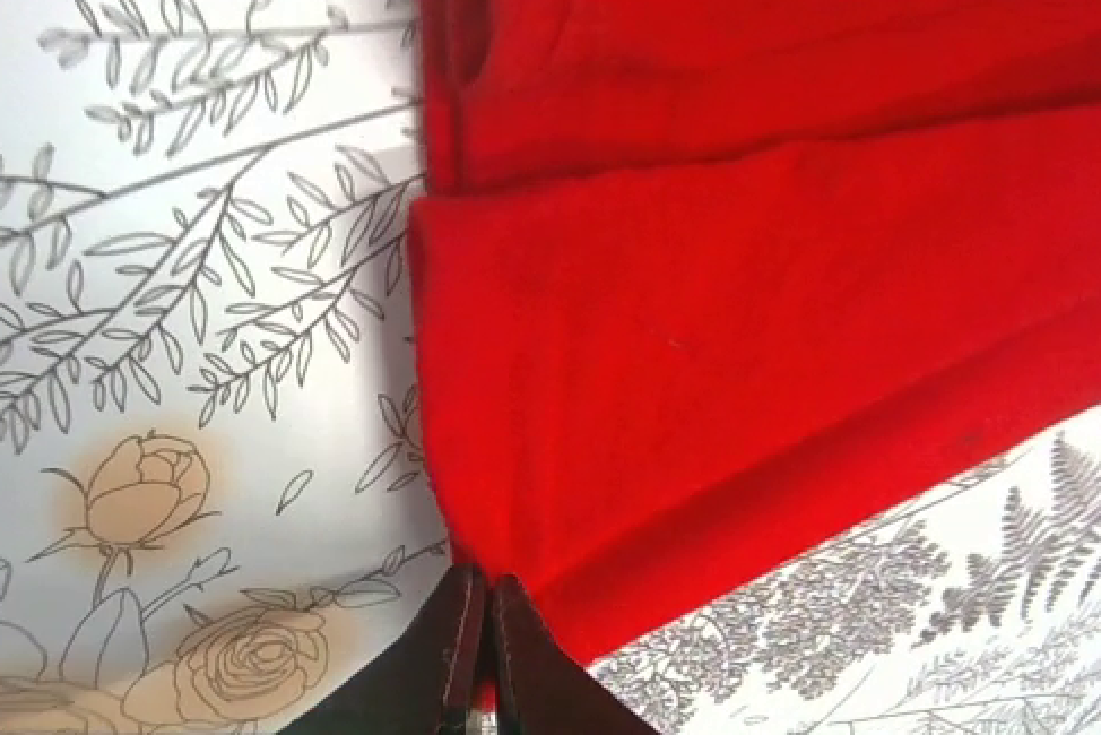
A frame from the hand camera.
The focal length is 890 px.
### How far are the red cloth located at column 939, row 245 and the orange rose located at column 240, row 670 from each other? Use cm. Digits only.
14.9

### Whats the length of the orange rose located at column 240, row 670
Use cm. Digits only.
3.3

